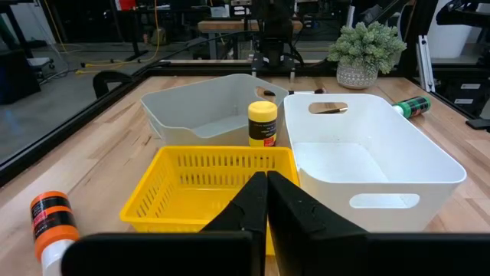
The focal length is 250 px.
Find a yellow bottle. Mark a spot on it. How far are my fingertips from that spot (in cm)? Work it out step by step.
Where the fingertips would meet: at (269, 184), depth ~ 11.0 cm
Yellow bottle: at (262, 110), depth ~ 28.2 cm
Forward = object depth - fingertip depth = 28.2 - 11.0 = 17.2 cm
Right of the fingertips ~ 0.9 cm
Down from the fingertips ~ -5.4 cm
Distance = sqrt(forward**2 + right**2 + down**2) = sqrt(17.2**2 + 0.9**2 + (-5.4)**2) = 18.1 cm
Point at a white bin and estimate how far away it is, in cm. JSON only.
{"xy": [378, 172], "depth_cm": 33.0}
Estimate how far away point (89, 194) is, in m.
0.311
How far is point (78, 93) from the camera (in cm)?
316.6
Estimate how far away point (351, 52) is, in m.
0.541
